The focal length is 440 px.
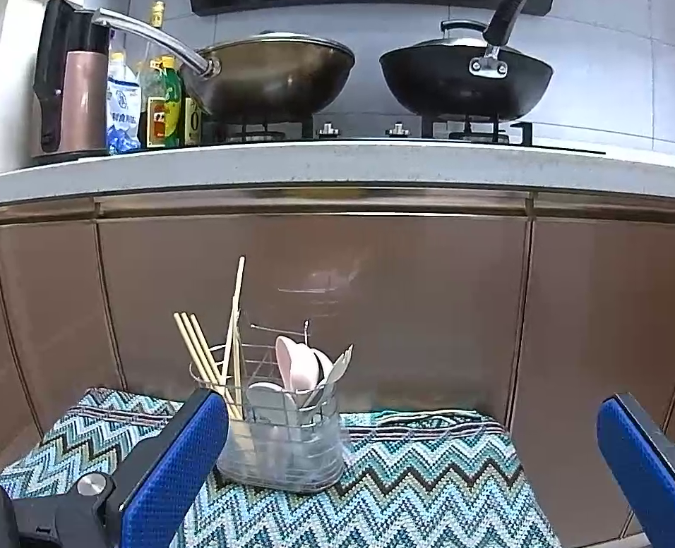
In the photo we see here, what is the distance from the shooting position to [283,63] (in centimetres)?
63.4

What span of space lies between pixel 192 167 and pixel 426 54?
1.298 ft

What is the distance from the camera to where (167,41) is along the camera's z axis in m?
0.542

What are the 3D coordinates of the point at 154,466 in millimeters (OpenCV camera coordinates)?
(-43, 43, 87)

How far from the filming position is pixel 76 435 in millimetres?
472

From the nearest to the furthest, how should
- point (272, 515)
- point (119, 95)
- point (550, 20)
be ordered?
point (272, 515)
point (119, 95)
point (550, 20)

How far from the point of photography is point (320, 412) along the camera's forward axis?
1.259ft

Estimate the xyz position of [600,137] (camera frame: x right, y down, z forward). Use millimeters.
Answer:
(673, -361, 944)

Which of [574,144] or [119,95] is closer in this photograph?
[119,95]

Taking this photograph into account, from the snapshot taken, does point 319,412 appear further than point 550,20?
No

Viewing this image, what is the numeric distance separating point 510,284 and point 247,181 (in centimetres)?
33.7

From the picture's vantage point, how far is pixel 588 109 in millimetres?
928

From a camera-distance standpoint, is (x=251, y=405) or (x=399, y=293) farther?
(x=399, y=293)

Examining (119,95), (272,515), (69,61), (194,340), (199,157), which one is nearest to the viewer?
(272,515)

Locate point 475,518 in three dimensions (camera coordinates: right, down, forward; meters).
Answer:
(0.122, 0.236, 0.353)

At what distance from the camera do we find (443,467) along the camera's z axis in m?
0.430

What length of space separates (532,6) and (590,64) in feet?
0.740

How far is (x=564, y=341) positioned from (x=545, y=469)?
9.01 inches

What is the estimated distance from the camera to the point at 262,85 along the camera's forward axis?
0.667 metres

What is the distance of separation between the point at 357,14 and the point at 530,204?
0.744 m

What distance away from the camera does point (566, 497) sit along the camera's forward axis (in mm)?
590

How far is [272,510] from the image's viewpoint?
38.3 cm

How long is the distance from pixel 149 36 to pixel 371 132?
2.011 ft
